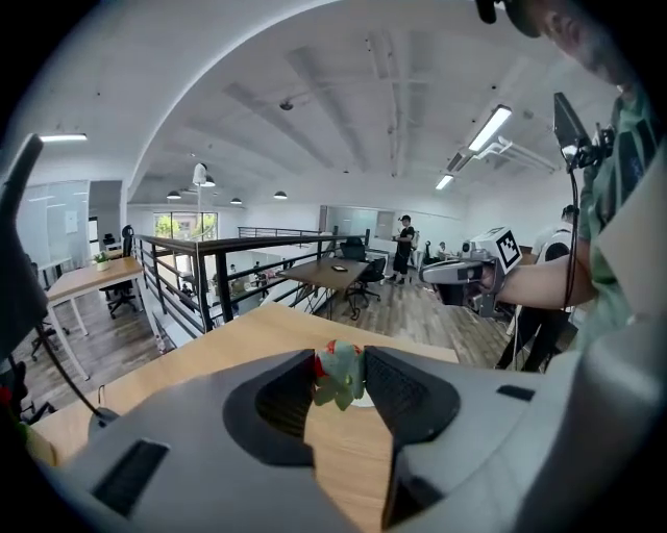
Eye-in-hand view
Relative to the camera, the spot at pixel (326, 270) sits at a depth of 57 inches.
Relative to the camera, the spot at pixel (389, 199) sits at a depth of 206 inches.
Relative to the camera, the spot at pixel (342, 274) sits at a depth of 54 inches.
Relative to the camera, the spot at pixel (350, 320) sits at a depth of 80 inches.
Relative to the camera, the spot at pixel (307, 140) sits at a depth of 141 inches.
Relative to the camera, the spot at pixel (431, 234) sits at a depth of 193 inches.
